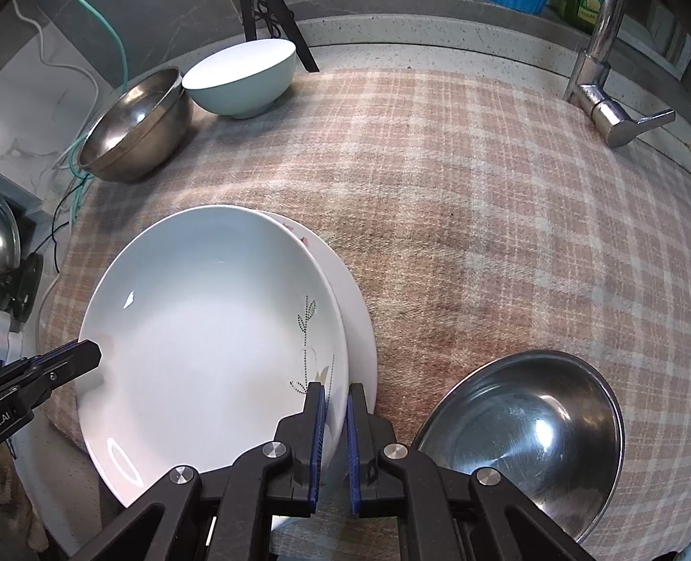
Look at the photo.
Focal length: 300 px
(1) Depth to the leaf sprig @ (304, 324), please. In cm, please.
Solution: around 14.3 cm
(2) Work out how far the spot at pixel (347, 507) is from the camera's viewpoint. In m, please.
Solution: around 0.140 m
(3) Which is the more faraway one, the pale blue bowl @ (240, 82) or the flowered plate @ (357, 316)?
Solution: the pale blue bowl
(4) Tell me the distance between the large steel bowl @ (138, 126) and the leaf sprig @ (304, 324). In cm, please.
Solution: around 22.5 cm
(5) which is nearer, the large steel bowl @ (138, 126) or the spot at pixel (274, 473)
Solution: the spot at pixel (274, 473)
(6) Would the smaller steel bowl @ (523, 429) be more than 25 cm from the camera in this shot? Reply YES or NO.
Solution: NO
